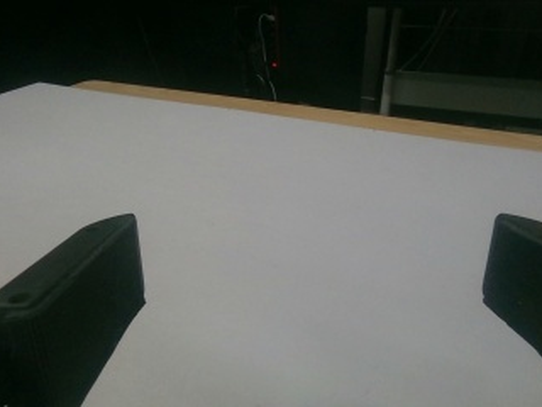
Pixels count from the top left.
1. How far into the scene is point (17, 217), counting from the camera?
310 millimetres
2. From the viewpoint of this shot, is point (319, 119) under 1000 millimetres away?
yes
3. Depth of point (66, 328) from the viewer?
61 millimetres
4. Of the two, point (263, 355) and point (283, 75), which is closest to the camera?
point (263, 355)
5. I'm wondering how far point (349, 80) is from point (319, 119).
1691 millimetres
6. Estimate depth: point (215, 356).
196 millimetres
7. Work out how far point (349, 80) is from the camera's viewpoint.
2057 millimetres
